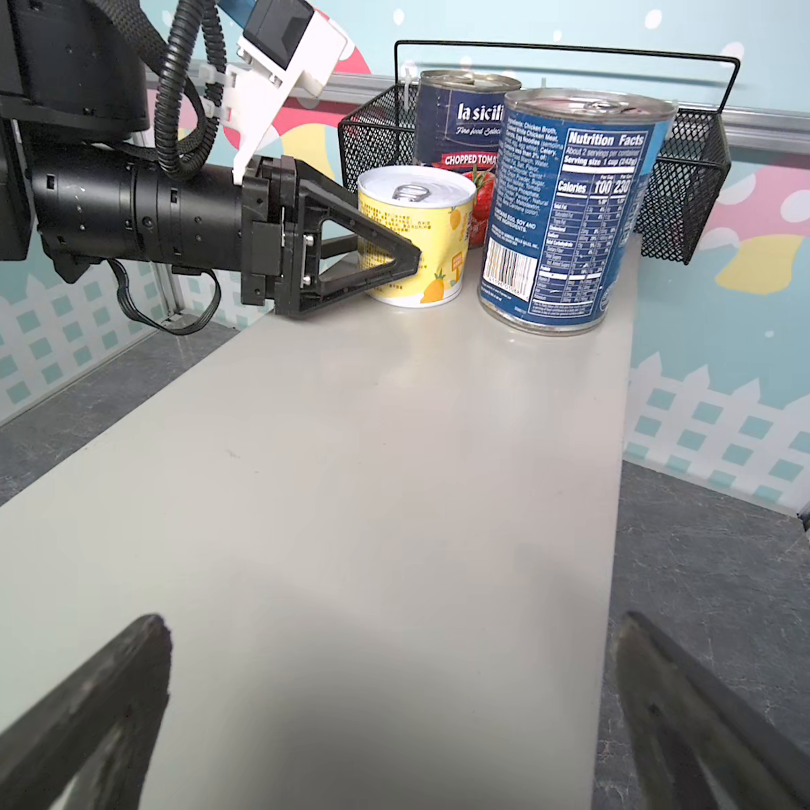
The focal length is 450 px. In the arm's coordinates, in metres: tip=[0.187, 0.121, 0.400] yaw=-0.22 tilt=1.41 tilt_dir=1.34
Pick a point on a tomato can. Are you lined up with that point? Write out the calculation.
Tomato can: pixel (463, 99)
Going straight down, the gripper lands at: (380, 733)
Offset right in the picture ≈ 0.051 m
Offset up in the picture ≈ 0.310 m
Picture right, in the arm's axes = (cos(yaw), sin(yaw)) = (cos(-0.22), sin(-0.22)) = (0.976, -0.218)
Picture up, in the arm's axes = (-sin(yaw), cos(yaw)) = (0.218, 0.976)
Move = offset right × picture right + offset up × picture up = 0.051 × (0.976, -0.218) + 0.310 × (0.218, 0.976) = (0.117, 0.291) m
New position = tip + move = (0.187, 0.121) + (0.117, 0.291) = (0.304, 0.412) m
Length of the move = √(0.117² + 0.291²) = 0.314 m
Lined up (within 0.02 m)? 0.314 ≥ 0.02, so no
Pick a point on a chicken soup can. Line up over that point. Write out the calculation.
Chicken soup can: pixel (580, 139)
Going straight down, the gripper lands at: (380, 733)
Offset right in the picture ≈ 0.090 m
Offset up in the picture ≈ 0.190 m
Picture right, in the arm's axes = (cos(yaw), sin(yaw)) = (cos(-0.22), sin(-0.22)) = (0.976, -0.218)
Picture up, in the arm's axes = (-sin(yaw), cos(yaw)) = (0.218, 0.976)
Move = offset right × picture right + offset up × picture up = 0.090 × (0.976, -0.218) + 0.190 × (0.218, 0.976) = (0.129, 0.166) m
New position = tip + move = (0.187, 0.121) + (0.129, 0.166) = (0.316, 0.287) m
Length of the move = √(0.129² + 0.166²) = 0.210 m
Lined up already (within 0.02 m)? 0.210 ≥ 0.02, so no
